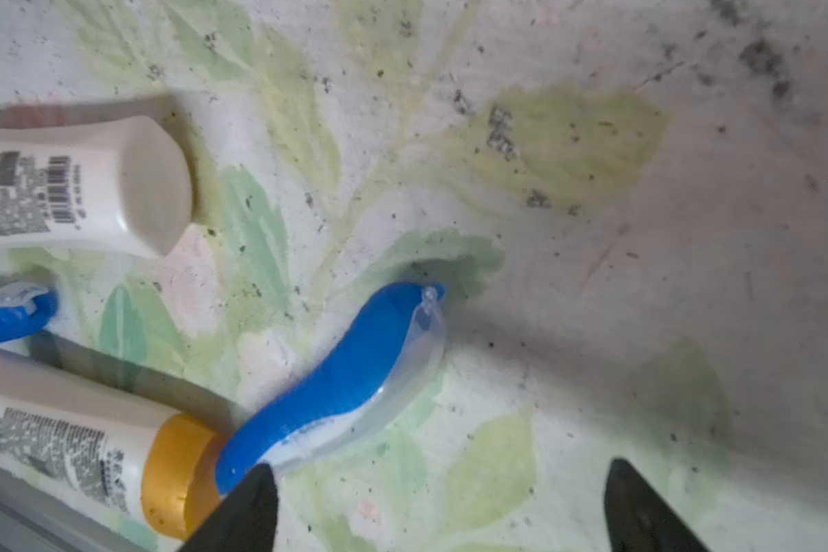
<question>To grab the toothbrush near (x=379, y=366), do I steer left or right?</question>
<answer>The toothbrush near (x=379, y=366)? left.</answer>
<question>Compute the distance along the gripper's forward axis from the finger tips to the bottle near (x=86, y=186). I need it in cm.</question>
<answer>Close to 5.6 cm.</answer>
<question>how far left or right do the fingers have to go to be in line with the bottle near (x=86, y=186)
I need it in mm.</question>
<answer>100 mm left, more or less.</answer>
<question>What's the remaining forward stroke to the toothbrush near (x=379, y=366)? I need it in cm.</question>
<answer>Still 2.7 cm.</answer>
